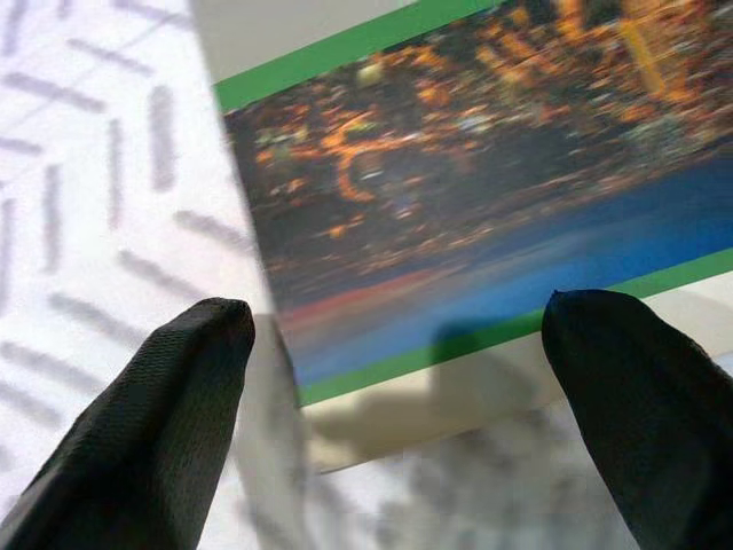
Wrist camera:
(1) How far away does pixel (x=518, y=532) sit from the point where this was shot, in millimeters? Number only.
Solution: 103
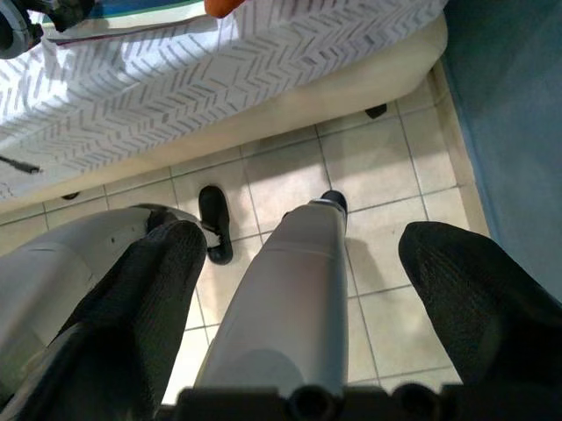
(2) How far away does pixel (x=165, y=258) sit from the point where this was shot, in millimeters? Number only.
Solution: 78
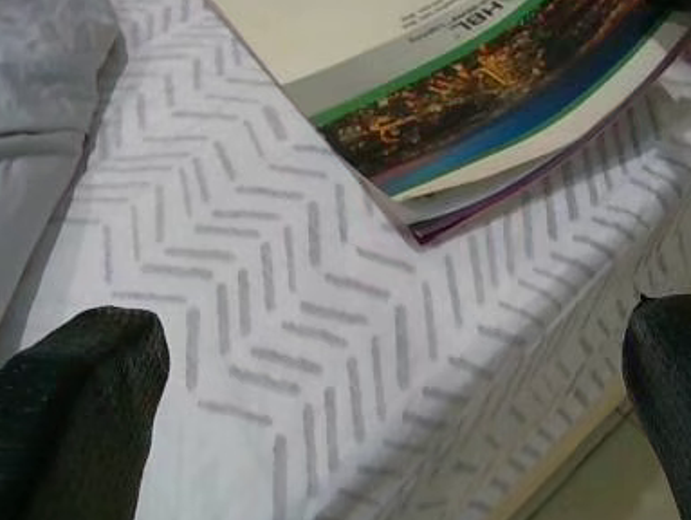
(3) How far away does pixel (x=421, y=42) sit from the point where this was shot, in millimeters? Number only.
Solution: 453
